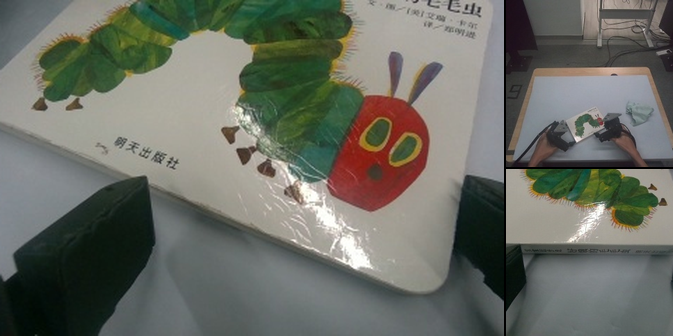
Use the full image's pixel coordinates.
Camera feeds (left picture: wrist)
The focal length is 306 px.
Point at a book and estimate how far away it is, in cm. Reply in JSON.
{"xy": [370, 231], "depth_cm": 8.1}
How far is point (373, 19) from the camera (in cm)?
11.9
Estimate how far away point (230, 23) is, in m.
0.12
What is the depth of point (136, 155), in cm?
9.5
